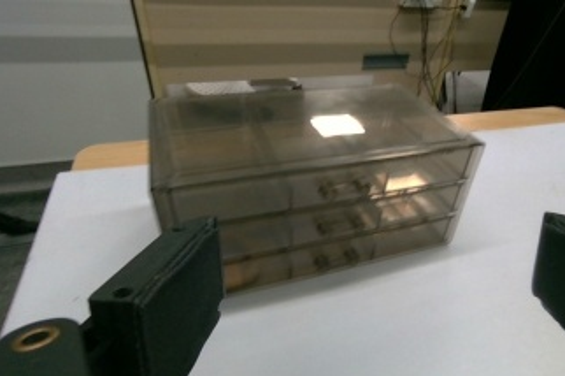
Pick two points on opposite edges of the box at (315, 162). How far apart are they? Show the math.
True span ≈ 16.0 cm
Edge pixels: (311, 92), (323, 271)
Apparent span = √((323 - 311)² + (271 - 92)²) = 179 px
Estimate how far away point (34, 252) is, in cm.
29.9
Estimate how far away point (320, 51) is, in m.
1.45
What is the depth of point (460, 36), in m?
1.58
